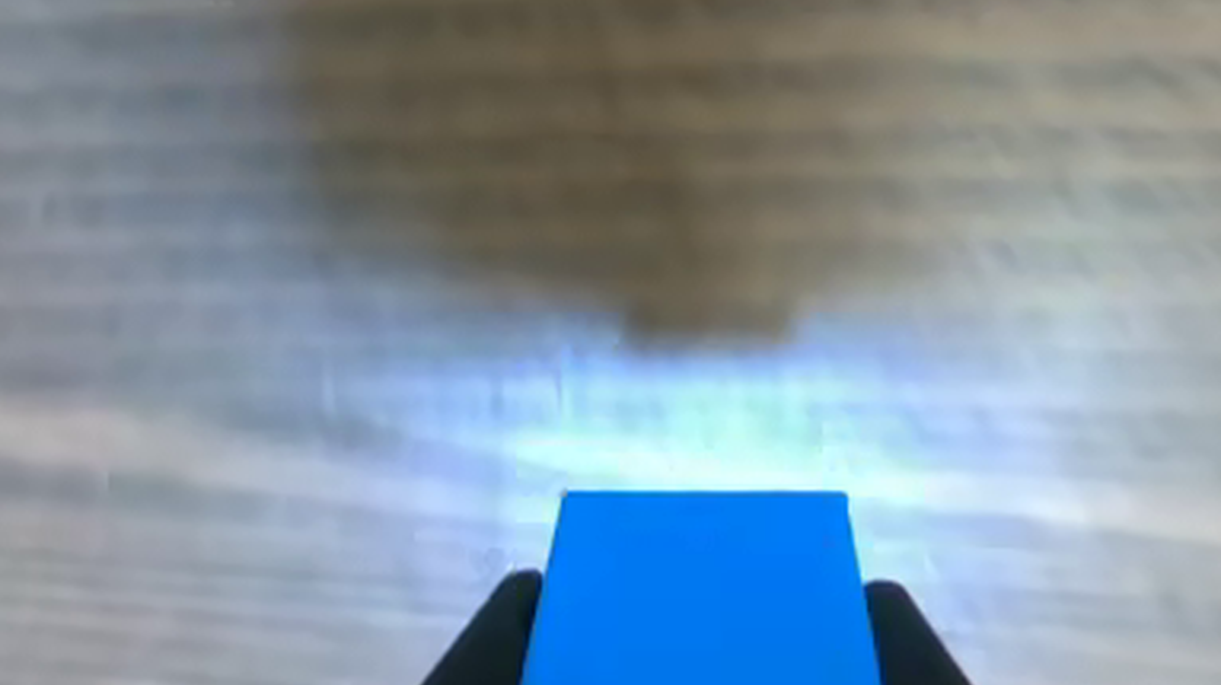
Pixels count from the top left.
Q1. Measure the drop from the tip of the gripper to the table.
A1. 4.7 cm

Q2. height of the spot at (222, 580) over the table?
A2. 0.0 cm

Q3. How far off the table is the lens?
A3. 12.8 cm

